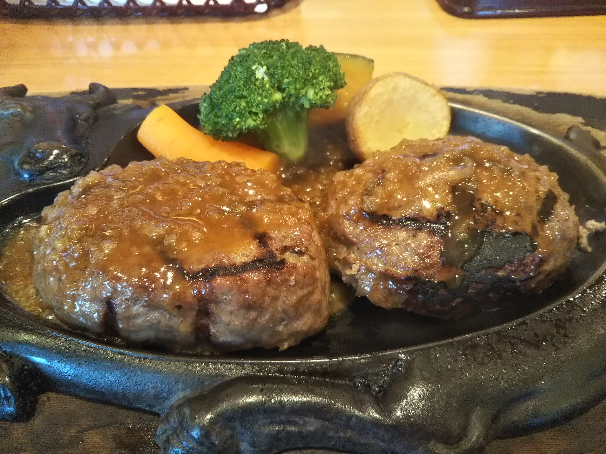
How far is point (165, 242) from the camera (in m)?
0.151
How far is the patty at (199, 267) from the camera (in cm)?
17.1
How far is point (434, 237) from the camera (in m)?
0.167
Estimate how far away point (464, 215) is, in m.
0.167
